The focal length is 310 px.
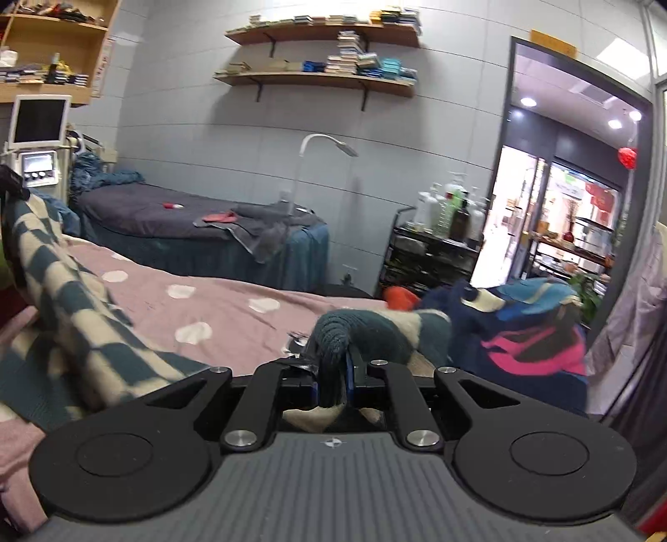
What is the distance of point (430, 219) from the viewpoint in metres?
1.140

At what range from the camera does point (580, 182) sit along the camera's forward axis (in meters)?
2.876

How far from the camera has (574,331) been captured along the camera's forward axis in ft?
0.714

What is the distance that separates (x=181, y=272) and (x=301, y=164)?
87.0 centimetres

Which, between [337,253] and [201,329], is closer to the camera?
[201,329]

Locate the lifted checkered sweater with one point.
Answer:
(63, 299)

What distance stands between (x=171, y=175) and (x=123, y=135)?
2.753ft

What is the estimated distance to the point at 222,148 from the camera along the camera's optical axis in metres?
1.763

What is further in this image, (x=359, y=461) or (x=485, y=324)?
(x=485, y=324)

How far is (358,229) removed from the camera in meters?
1.598

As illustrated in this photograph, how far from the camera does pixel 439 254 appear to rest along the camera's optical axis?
41.56 inches

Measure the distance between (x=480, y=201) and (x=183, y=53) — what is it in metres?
2.273

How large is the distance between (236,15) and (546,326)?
2349 millimetres

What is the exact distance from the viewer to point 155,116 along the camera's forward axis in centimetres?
189.9

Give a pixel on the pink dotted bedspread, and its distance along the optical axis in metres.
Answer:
(234, 308), 0.604 metres

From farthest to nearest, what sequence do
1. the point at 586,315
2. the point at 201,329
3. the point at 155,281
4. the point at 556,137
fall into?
1. the point at 556,137
2. the point at 586,315
3. the point at 155,281
4. the point at 201,329

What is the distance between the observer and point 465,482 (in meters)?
0.041

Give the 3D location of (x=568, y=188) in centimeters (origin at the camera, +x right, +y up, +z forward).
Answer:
(293.0, 105.8, 297.1)

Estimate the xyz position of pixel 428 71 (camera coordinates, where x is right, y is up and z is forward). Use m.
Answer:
(0.464, 0.999, 1.250)
